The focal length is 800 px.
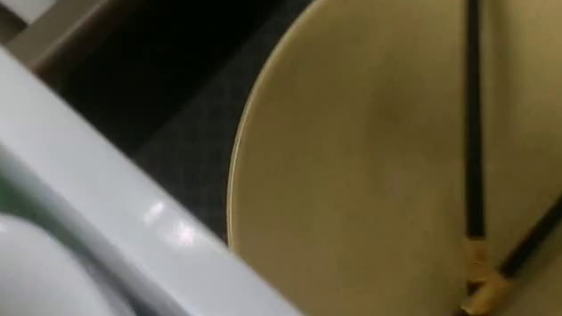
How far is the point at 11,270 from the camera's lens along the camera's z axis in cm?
27.9

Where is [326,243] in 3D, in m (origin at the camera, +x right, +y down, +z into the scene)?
(0.018, 0.035, 0.323)

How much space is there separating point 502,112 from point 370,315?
0.355ft

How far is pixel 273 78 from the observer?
0.293 meters

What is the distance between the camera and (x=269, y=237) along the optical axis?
294 mm

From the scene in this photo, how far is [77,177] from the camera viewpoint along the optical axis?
0.725 ft

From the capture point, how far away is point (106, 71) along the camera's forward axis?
38.2cm

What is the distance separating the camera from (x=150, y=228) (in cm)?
21.6

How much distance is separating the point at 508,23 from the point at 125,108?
0.574 ft

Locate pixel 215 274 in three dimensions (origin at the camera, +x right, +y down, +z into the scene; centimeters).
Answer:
(-1.7, 3.1, 21.3)

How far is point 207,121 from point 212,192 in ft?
0.117

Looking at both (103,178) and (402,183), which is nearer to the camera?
(103,178)

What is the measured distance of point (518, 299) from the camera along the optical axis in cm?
34.8

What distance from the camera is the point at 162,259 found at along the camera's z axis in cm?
21.4

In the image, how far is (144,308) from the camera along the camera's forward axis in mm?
305

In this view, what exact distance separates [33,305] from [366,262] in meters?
0.136

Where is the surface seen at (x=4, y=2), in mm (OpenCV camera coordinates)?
(-134, -75, 394)

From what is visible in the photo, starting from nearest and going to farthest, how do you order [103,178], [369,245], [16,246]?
1. [103,178]
2. [16,246]
3. [369,245]

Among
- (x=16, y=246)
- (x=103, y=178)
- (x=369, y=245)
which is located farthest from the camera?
(x=369, y=245)

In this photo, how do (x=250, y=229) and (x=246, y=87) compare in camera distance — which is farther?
(x=246, y=87)

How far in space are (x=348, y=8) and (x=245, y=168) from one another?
75 mm

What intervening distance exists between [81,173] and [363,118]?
146mm
